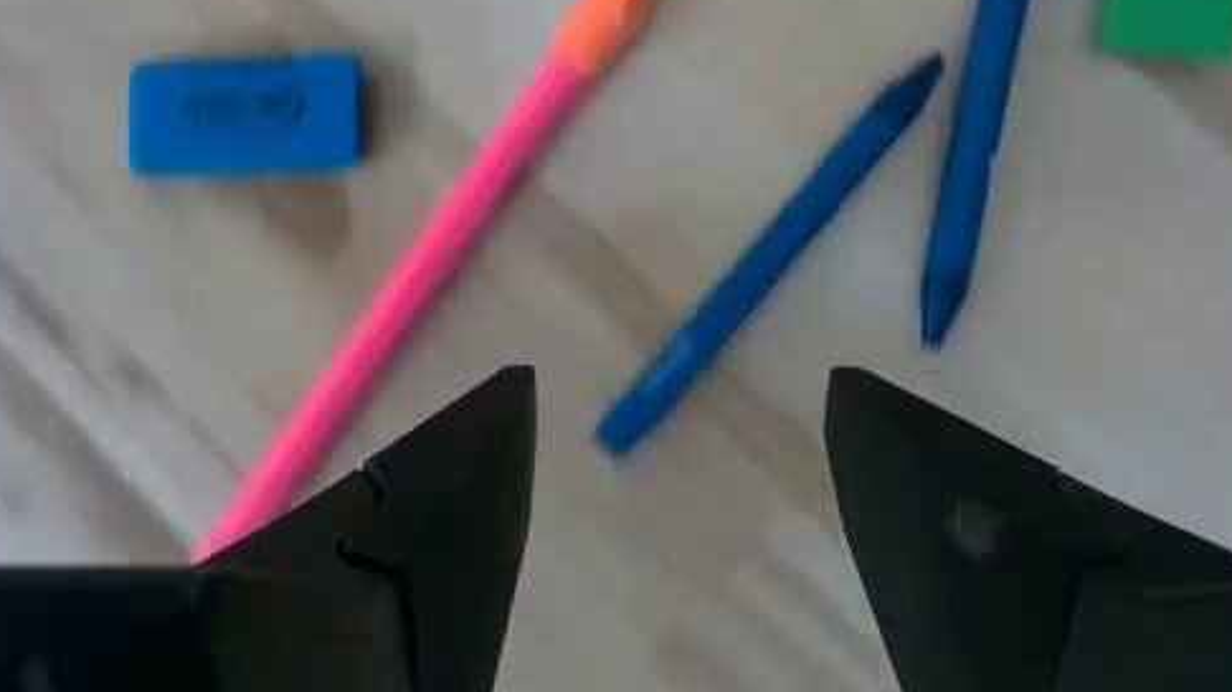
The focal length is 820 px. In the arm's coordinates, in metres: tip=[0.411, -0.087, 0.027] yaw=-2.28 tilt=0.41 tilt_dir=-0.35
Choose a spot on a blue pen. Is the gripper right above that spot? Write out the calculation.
Blue pen: at (635, 414)
Going straight down, the gripper lands at: (713, 379)
Gap right in the picture ≈ -0.015 m
Gap up in the picture ≈ -0.006 m
Picture right, in the arm's axes = (cos(yaw), sin(yaw)) = (cos(-2.28), sin(-2.28)) = (-0.651, -0.759)
Picture up, in the arm's axes = (-sin(yaw), cos(yaw)) = (0.759, -0.651)
Move = gap right × picture right + gap up × picture up = -0.015 × (-0.651, -0.759) + (-0.006) × (0.759, -0.651) = (0.005, 0.015) m
Target = tip + move = (0.411, -0.087) + (0.005, 0.015) = (0.416, -0.072) m
Distance to move = √(0.005² + 0.015²) = 0.016 m
Lined up (within 0.02 m)? 0.016 < 0.02, so yes
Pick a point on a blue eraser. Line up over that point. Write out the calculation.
Blue eraser: at (237, 117)
Going straight down, the gripper lands at: (713, 379)
Gap right in the picture ≈ -0.090 m
Gap up in the picture ≈ 0.049 m
Picture right, in the arm's axes = (cos(yaw), sin(yaw)) = (cos(-2.28), sin(-2.28)) = (-0.651, -0.759)
Picture up, in the arm's axes = (-sin(yaw), cos(yaw)) = (0.759, -0.651)
Move = gap right × picture right + gap up × picture up = -0.090 × (-0.651, -0.759) + 0.049 × (0.759, -0.651) = (0.096, 0.036) m
Target = tip + move = (0.411, -0.087) + (0.096, 0.036) = (0.507, -0.051) m
Distance to move = √(0.096² + 0.036²) = 0.103 m
Lined up before moving (within 0.02 m)? 0.103 ≥ 0.02, so no
